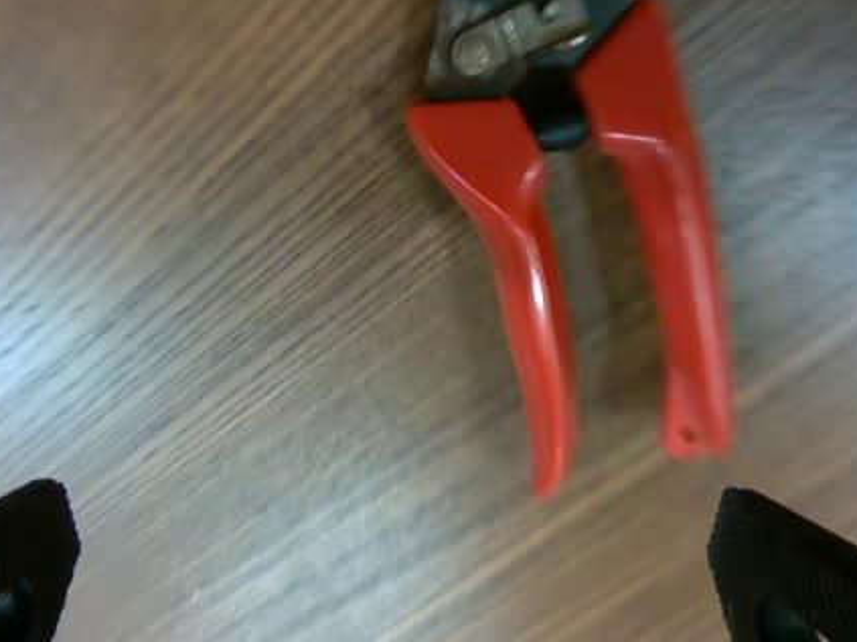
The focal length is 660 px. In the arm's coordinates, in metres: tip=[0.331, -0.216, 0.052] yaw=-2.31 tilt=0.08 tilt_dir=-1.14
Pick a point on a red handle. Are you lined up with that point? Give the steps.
Red handle: pixel (475, 142)
Going straight down, the gripper lands at: (383, 329)
Error right in the image ≈ 0.017 m
Error up in the image ≈ 0.045 m
Image right, in the arm's axes = (cos(yaw), sin(yaw)) = (cos(-2.31), sin(-2.31)) = (-0.674, -0.739)
Image up, in the arm's axes = (-sin(yaw), cos(yaw)) = (0.739, -0.674)
Move = error right × image right + error up × image up = 0.017 × (-0.674, -0.739) + 0.045 × (0.739, -0.674) = (0.022, -0.043) m
Target = tip + move = (0.331, -0.216) + (0.022, -0.043) = (0.353, -0.259) m
Length of the move = √(0.022² + (-0.043)²) = 0.048 m
Lined up (within 0.02 m)? 0.048 ≥ 0.02, so no
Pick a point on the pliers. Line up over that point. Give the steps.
Pliers: pixel (552, 63)
Going straight down, the gripper lands at: (383, 329)
Error right in the image ≈ 0.032 m
Error up in the image ≈ 0.060 m
Image right, in the arm's axes = (cos(yaw), sin(yaw)) = (cos(-2.31), sin(-2.31)) = (-0.674, -0.739)
Image up, in the arm's axes = (-sin(yaw), cos(yaw)) = (0.739, -0.674)
Move = error right × image right + error up × image up = 0.032 × (-0.674, -0.739) + 0.060 × (0.739, -0.674) = (0.023, -0.064) m
Target = tip + move = (0.331, -0.216) + (0.023, -0.064) = (0.354, -0.280) m
Length of the move = √(0.023² + (-0.064)²) = 0.068 m
Lined up to begin with (within 0.02 m)? 0.068 ≥ 0.02, so no
